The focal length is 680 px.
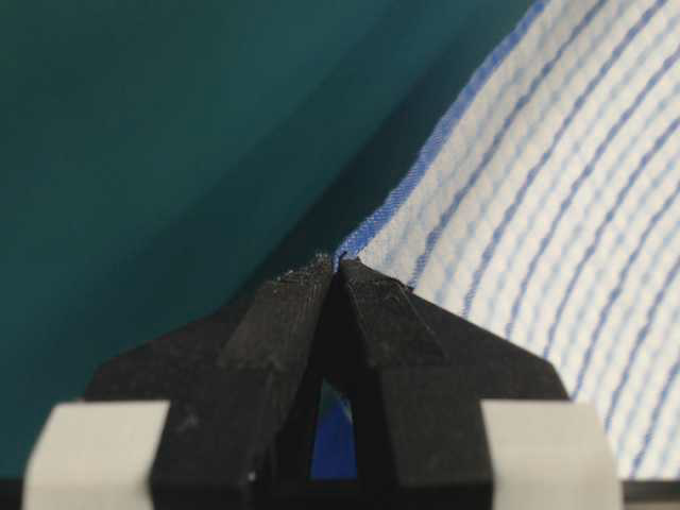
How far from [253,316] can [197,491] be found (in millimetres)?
45

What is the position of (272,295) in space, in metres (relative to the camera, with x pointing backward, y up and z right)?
(-0.126, -0.008, -0.010)

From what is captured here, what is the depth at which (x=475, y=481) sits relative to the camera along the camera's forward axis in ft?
0.233

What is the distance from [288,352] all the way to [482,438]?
0.034 m

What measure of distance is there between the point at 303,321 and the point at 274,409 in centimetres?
2.8

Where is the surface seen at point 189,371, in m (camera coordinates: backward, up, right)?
(-0.092, -0.016, -0.019)

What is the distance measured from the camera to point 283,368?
9.5cm

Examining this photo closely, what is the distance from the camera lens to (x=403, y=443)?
0.076m

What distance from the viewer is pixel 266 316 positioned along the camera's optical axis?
114 mm

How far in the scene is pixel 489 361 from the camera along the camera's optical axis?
9.3 centimetres

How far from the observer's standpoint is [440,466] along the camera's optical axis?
7.3 cm

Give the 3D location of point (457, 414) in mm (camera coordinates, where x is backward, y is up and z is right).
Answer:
(-82, -20, 16)

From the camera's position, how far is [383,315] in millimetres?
115

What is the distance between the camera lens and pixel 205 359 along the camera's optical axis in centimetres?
9.5

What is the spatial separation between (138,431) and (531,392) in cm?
4.9

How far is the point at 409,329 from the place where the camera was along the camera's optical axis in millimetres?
107
